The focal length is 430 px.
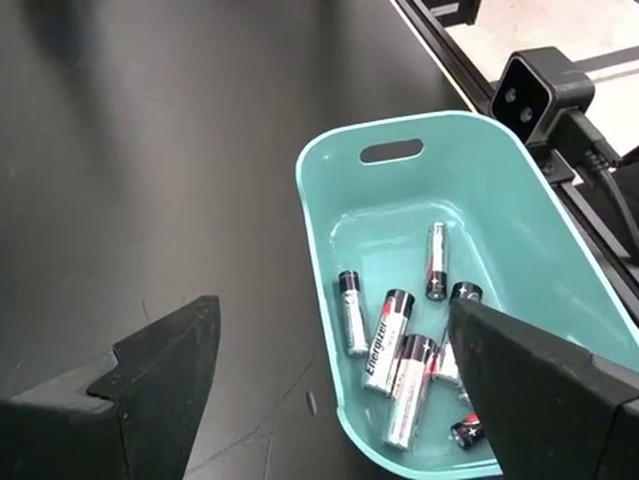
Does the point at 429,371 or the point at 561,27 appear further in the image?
the point at 561,27

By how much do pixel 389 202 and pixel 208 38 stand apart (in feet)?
0.829

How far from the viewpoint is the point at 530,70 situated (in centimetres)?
24.8

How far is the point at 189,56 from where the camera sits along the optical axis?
373 mm

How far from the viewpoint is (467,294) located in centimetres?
21.8

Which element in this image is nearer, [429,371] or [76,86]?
[429,371]

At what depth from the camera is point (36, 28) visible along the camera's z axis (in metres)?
0.418

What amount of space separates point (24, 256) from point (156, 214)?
0.085 metres

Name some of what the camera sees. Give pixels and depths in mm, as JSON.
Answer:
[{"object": "teal tray", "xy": [400, 127], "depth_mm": 217}]

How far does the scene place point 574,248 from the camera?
178mm

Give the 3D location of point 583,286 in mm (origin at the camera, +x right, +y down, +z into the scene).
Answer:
(106, 18, 177)

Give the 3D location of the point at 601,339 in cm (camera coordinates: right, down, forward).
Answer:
(11.0, 3.9, 17.4)

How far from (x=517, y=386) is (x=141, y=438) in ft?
0.214

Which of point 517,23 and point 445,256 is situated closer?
point 445,256

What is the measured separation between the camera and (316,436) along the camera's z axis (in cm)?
19.3

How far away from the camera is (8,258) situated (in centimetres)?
25.7

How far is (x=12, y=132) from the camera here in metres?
0.327

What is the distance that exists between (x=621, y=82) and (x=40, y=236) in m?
1.961
